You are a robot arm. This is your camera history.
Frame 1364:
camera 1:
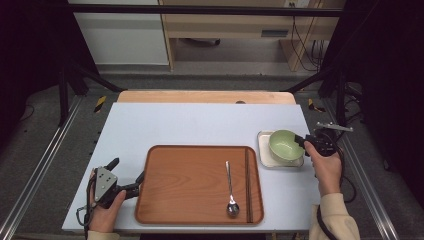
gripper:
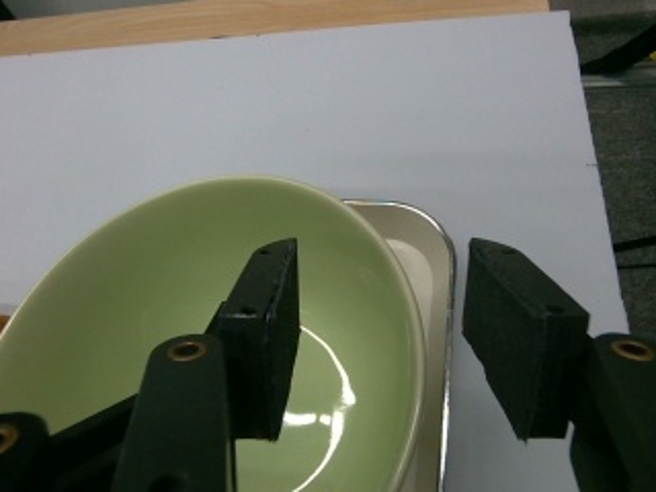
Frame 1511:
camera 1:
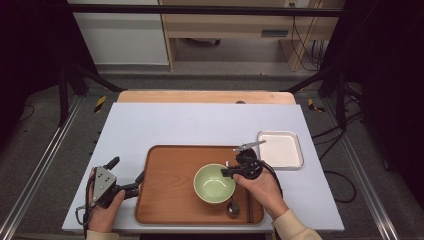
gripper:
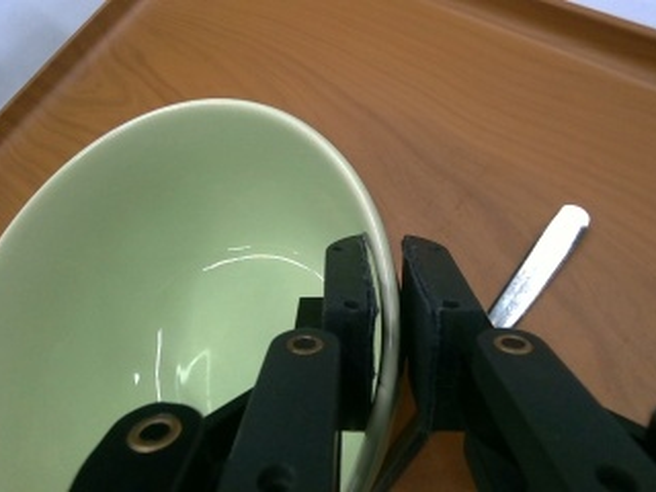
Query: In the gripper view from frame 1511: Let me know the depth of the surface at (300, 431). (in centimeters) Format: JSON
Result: {"value_cm": 5.3}
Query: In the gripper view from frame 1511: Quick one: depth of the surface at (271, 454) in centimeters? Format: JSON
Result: {"value_cm": 5.0}
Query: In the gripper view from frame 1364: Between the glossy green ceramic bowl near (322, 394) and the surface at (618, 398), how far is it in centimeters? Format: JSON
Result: {"value_cm": 11.2}
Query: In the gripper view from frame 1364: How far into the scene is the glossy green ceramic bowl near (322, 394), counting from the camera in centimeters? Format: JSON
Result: {"value_cm": 15.7}
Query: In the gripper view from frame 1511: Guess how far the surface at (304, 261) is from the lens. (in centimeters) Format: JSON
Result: {"value_cm": 15.1}
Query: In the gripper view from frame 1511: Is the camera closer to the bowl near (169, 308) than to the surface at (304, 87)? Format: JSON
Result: {"value": true}
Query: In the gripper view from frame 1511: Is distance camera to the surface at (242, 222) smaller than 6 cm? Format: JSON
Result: {"value": false}
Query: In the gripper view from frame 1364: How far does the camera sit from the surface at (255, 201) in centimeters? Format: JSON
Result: {"value_cm": 14.5}
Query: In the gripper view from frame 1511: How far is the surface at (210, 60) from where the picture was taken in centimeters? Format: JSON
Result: {"value_cm": 22.7}
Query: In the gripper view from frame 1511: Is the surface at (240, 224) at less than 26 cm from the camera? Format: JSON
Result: {"value": true}
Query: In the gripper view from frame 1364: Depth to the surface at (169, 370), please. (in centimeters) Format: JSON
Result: {"value_cm": 6.5}
